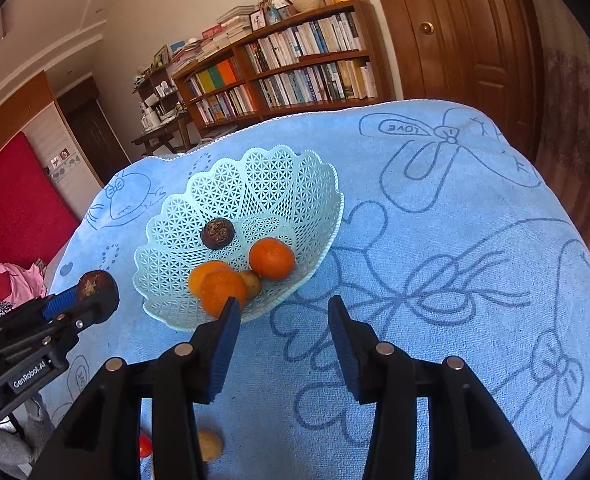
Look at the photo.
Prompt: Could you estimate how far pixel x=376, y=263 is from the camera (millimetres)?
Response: 197 mm.

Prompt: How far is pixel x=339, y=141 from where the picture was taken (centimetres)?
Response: 36.0 cm.

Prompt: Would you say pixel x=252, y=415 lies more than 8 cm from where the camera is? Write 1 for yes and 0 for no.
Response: 1

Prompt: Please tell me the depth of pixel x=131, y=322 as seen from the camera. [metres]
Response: 0.229 m.

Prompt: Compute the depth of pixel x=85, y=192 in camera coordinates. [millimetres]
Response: 2426 mm.

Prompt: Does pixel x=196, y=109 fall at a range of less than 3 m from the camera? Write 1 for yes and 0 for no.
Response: 1

